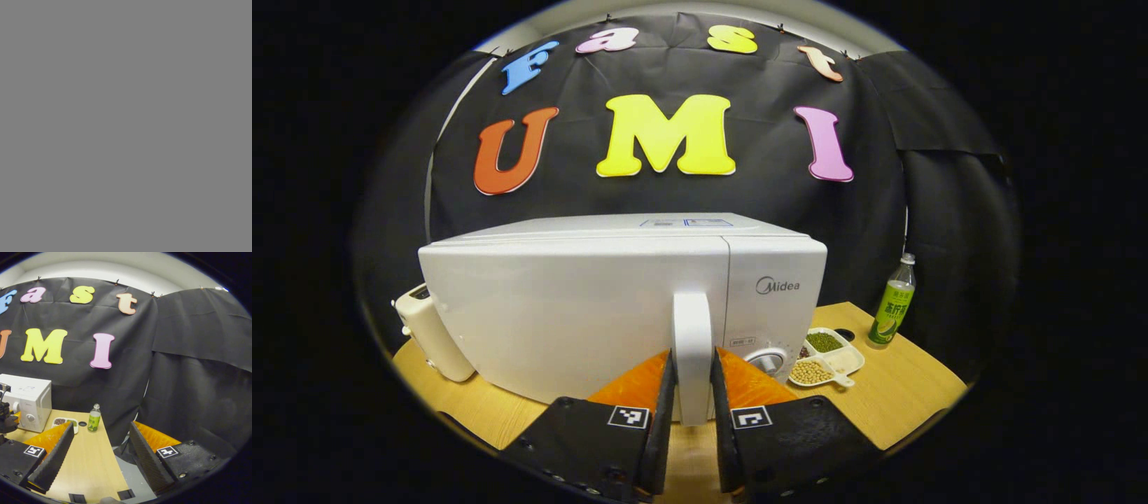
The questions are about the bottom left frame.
**Looking at this photo, would you say the booth wall near [189, 357] is nearer to the camera than the surface at [108, 402]?**
yes

**Camera-to-surface at [16, 332] range? No need to be exact.**
460 millimetres

**How far apart, point to point, are the booth wall near [189, 357] and the surface at [108, 402]? No need to be exact.**
748 millimetres

